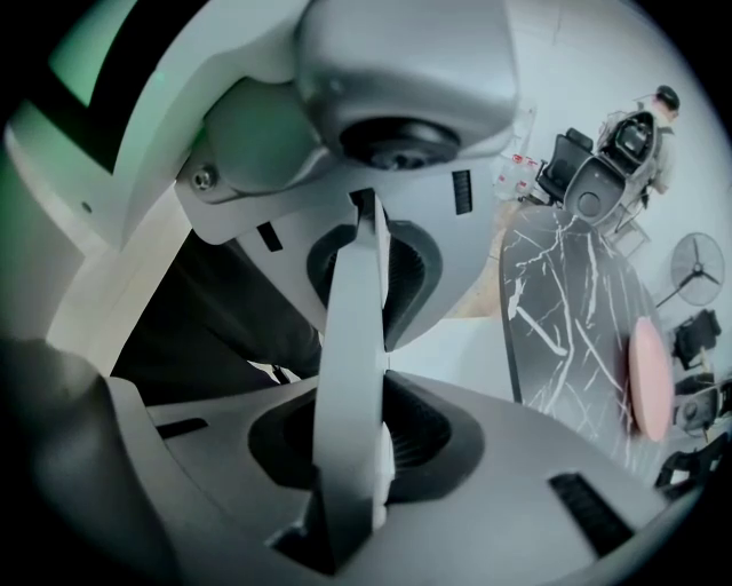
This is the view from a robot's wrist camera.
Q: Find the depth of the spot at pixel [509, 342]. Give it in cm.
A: 17.1 cm
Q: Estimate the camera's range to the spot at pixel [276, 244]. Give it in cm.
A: 7.2 cm
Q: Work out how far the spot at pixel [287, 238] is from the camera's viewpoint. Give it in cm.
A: 6.8 cm
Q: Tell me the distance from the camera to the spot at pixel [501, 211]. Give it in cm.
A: 146.1 cm
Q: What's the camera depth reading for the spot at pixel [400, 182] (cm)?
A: 5.4 cm
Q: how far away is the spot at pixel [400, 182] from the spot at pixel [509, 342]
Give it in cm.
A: 22.2 cm
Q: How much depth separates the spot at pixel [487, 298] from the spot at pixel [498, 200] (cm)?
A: 61.3 cm
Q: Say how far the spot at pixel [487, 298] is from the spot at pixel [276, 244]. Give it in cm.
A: 118.6 cm
